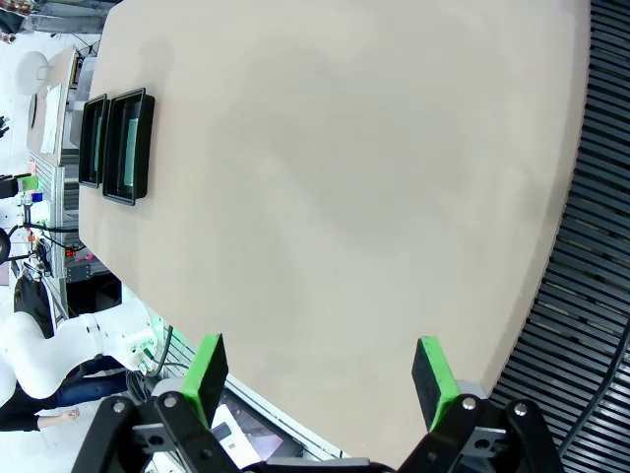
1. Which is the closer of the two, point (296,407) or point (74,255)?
Point (296,407)
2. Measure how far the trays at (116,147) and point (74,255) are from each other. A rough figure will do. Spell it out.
One thousand five hundred seven millimetres
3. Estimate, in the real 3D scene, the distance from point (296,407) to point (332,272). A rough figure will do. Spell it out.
One hundred seventy-eight millimetres
